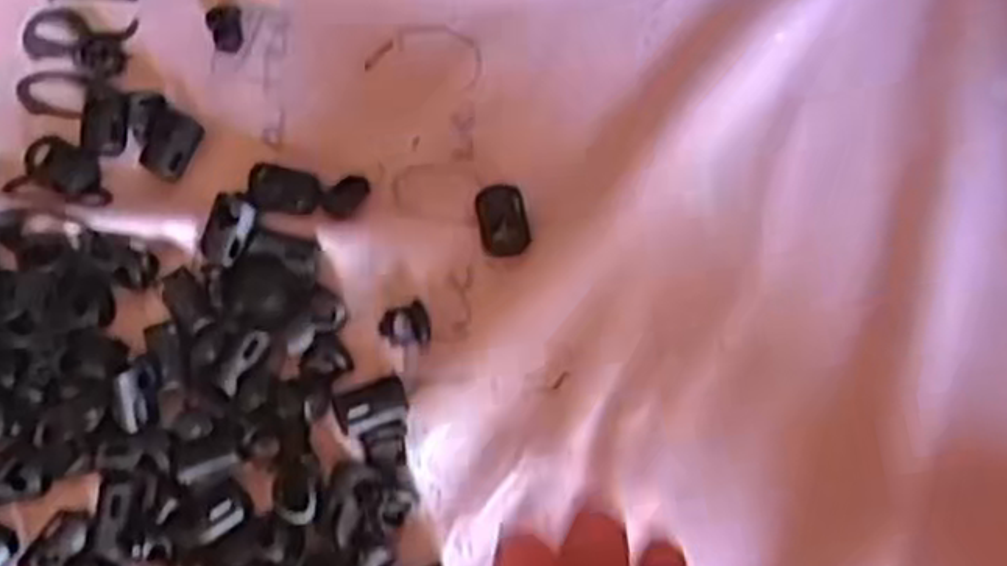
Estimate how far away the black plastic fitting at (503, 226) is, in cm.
30.8
